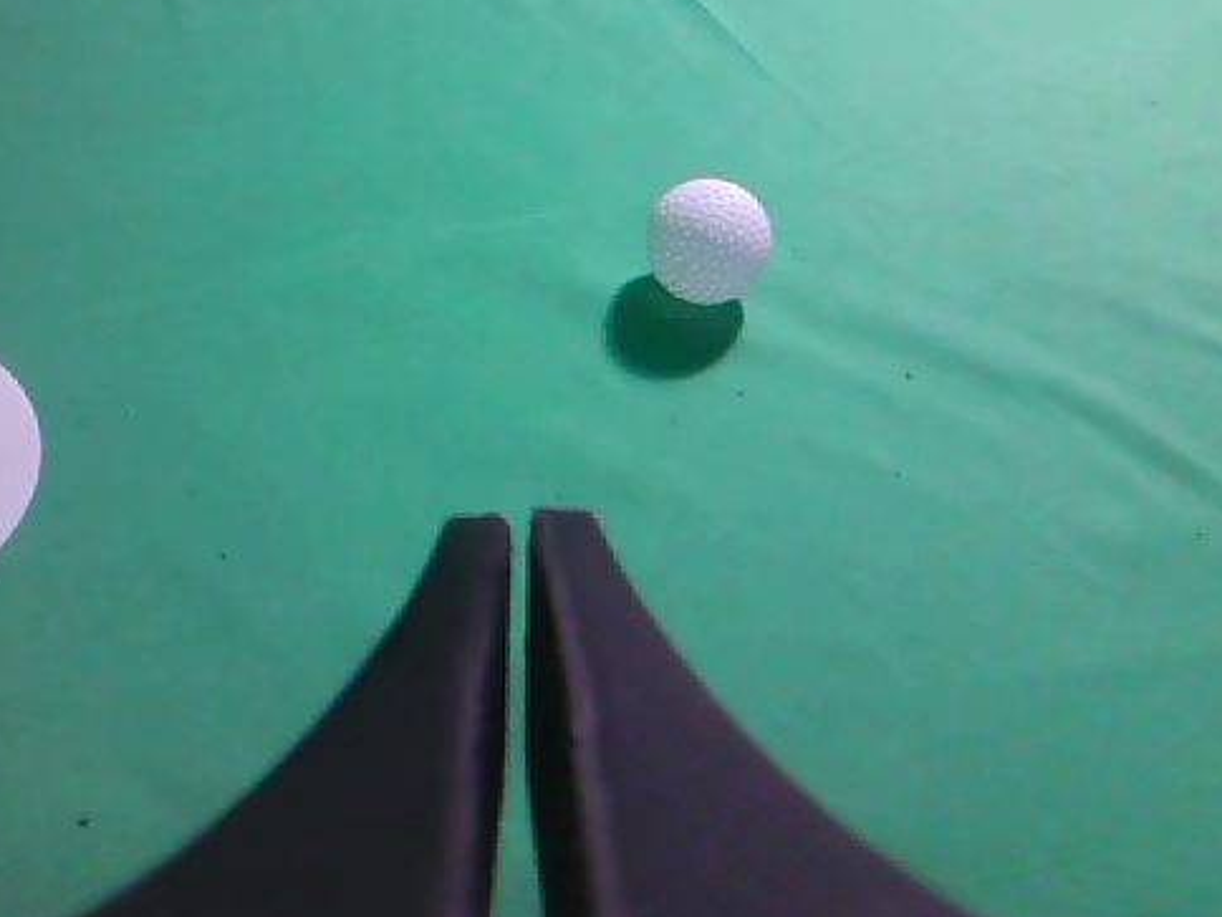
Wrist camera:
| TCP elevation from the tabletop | 16.3 cm |
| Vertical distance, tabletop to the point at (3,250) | 0.0 cm |
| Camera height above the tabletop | 26.5 cm |
